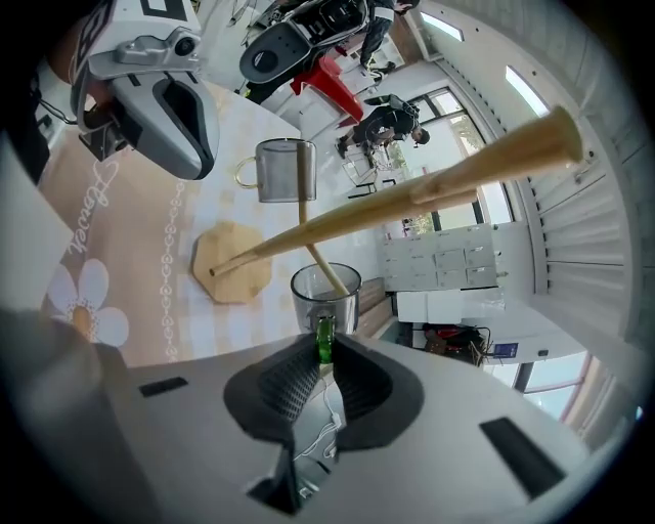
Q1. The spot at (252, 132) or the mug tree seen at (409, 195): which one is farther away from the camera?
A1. the spot at (252, 132)

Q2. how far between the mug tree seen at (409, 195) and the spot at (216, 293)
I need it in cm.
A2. 30 cm

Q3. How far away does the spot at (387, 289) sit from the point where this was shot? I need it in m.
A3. 2.63 m

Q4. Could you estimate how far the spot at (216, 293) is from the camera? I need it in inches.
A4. 9 in

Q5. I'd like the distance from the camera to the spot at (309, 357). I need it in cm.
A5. 8 cm

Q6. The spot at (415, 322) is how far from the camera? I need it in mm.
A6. 2471 mm

